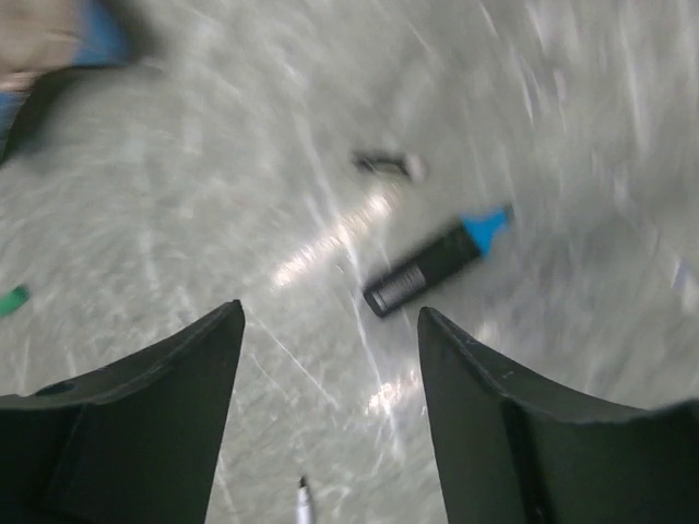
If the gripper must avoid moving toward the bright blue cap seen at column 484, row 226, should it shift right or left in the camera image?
Left
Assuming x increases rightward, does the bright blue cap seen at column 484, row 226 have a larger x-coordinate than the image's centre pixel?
Yes
